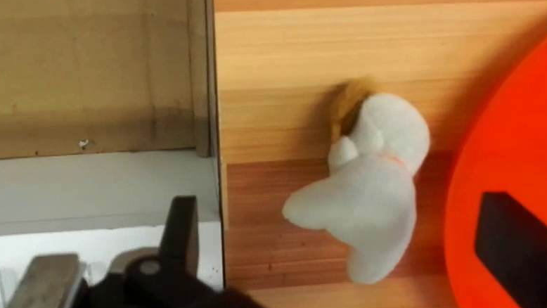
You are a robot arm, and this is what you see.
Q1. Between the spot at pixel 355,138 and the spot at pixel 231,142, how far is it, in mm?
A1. I get 51 millimeters.

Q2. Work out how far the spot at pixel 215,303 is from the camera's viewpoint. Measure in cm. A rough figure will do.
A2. 9 centimeters, roughly.

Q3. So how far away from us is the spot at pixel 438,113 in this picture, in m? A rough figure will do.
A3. The camera is 0.22 meters from the spot at pixel 438,113.

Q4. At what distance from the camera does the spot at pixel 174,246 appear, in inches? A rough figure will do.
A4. The depth is 5 inches.

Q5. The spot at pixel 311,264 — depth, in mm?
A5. Approximately 236 millimeters.

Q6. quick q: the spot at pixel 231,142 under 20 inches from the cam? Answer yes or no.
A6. Yes.

